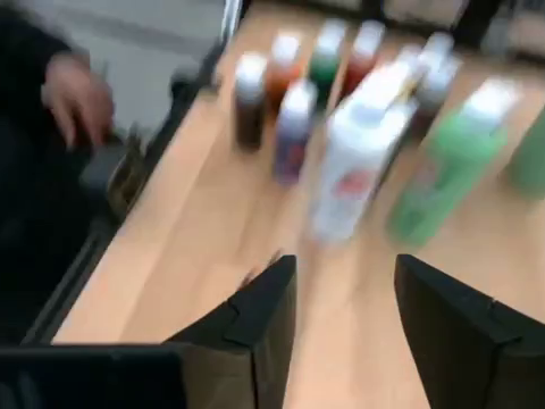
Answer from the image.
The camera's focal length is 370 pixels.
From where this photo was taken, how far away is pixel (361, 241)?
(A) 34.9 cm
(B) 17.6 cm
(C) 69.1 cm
A
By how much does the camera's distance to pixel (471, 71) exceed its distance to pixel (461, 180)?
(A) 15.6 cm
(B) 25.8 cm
B
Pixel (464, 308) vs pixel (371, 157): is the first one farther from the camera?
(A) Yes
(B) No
B
